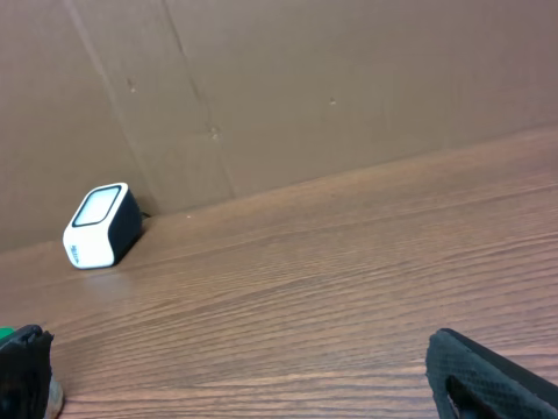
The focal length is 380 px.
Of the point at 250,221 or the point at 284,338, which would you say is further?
the point at 250,221

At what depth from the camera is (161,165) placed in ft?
2.124

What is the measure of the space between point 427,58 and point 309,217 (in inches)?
10.89

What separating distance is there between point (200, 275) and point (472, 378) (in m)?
0.421

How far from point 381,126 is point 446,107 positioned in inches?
3.70

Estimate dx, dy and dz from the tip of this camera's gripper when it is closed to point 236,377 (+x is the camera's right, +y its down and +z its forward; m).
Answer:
(-0.028, 0.109, 0.224)

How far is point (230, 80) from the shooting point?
0.572m

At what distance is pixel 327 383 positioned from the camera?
0.294 metres

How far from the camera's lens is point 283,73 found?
56.3 centimetres

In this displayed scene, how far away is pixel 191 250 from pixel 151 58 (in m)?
0.300

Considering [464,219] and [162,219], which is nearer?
[464,219]

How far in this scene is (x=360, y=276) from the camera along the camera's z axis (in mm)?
395

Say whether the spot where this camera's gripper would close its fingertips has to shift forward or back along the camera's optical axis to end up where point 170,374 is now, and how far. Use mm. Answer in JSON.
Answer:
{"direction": "forward", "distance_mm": 246}

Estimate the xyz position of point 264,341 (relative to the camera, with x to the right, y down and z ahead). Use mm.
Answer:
(-14, 121, 347)

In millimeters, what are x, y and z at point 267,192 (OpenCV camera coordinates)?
(-20, -29, 647)

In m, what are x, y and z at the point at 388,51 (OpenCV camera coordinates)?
(0.153, -0.222, 0.542)

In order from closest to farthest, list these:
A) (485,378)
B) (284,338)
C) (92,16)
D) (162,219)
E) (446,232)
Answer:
(485,378) → (284,338) → (446,232) → (92,16) → (162,219)

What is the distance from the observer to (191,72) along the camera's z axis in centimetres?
56.9

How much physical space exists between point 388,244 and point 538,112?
1.118ft

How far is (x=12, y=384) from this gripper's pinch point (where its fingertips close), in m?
0.052

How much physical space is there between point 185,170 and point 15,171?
0.341m

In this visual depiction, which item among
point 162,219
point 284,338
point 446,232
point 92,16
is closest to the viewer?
point 284,338

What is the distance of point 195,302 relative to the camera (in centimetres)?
42.7

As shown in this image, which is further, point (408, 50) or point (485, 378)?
point (408, 50)

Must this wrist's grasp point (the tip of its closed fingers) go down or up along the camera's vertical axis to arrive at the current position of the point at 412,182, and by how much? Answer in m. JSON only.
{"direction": "up", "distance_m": 0.073}

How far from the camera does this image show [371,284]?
0.380 metres

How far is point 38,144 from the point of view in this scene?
64.7cm
